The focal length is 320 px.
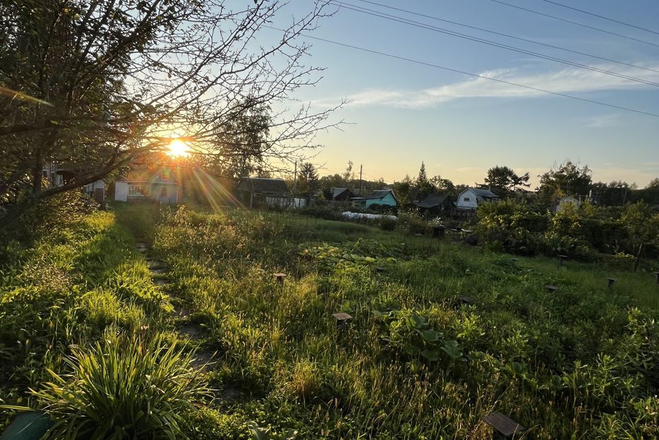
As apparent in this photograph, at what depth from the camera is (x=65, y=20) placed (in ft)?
4.99

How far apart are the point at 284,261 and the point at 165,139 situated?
640cm

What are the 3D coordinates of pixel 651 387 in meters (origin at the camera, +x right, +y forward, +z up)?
(3.15, 3.16, -1.63)

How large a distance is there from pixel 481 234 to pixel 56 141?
601 inches

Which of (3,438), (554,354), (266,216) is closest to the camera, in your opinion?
(3,438)

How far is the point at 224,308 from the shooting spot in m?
4.40

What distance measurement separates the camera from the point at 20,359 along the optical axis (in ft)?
9.05

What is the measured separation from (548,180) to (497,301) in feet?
174

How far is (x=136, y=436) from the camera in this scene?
1894 millimetres

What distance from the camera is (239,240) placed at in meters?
9.41

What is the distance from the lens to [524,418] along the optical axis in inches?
108

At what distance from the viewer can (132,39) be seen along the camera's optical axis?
63.6 inches

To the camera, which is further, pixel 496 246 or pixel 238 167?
pixel 496 246

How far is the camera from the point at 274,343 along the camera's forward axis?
3.49 meters

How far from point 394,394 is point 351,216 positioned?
21.9 m

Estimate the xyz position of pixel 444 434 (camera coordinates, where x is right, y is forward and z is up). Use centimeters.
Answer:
(85, 240, -159)

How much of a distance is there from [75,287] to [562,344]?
620 cm

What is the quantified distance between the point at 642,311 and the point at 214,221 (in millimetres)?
11933

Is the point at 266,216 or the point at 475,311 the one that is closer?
the point at 475,311

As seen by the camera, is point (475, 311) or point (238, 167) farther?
point (475, 311)

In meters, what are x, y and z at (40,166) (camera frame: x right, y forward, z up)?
(-1.62, 1.82, 0.30)

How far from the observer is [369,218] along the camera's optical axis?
22.9m

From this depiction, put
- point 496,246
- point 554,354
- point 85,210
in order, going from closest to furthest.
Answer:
point 554,354 < point 85,210 < point 496,246
